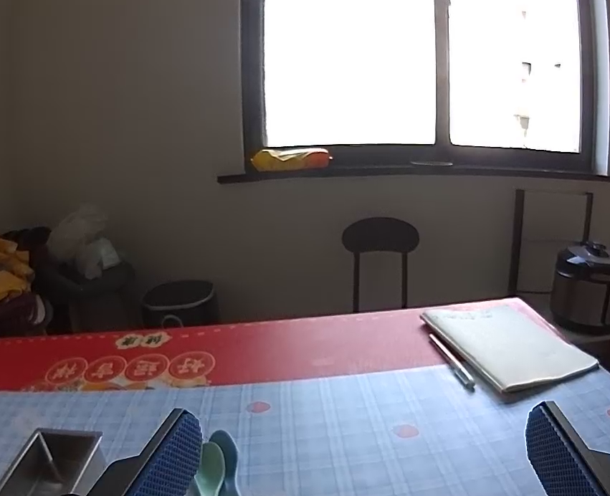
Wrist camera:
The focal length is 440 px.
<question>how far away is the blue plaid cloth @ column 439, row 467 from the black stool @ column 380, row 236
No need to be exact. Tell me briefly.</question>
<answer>About 104 cm apart.</answer>
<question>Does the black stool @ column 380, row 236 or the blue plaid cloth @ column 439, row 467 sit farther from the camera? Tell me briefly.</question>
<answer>That would be the black stool.</answer>
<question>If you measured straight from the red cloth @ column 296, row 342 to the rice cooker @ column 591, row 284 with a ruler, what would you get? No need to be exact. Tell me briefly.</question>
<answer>About 101 cm apart.</answer>
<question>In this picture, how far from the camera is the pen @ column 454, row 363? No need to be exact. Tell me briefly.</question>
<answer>Estimated at 56 cm.</answer>
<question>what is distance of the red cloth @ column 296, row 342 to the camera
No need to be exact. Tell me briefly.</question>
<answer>Somewhere near 68 cm.</answer>
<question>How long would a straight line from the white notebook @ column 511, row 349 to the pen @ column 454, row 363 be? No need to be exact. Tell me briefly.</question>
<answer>Somewhere around 10 cm.</answer>
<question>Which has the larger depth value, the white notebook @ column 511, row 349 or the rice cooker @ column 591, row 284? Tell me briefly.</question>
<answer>My answer is the rice cooker.</answer>
